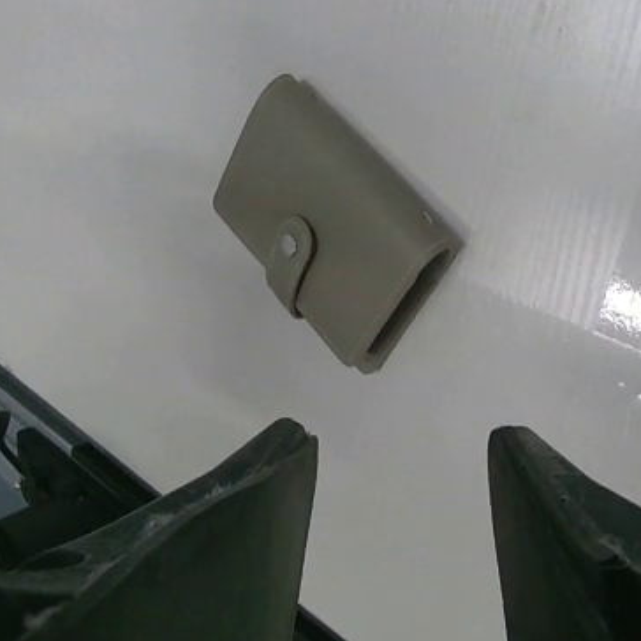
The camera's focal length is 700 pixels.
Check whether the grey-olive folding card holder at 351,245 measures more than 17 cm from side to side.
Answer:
No.
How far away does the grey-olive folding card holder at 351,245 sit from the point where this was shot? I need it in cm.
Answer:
About 27.6 cm.
